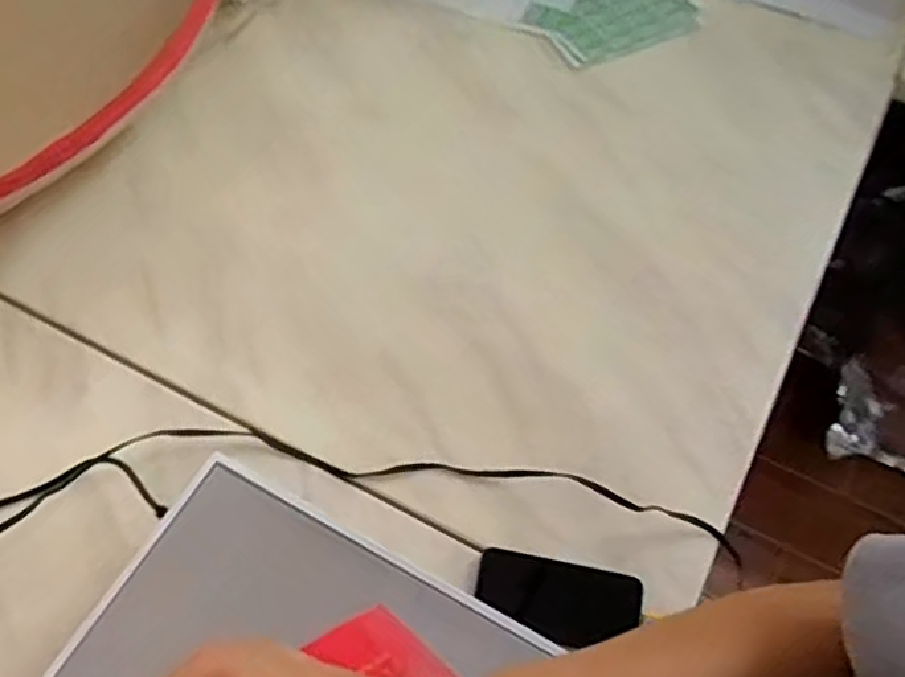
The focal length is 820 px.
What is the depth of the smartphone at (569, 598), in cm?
73.0
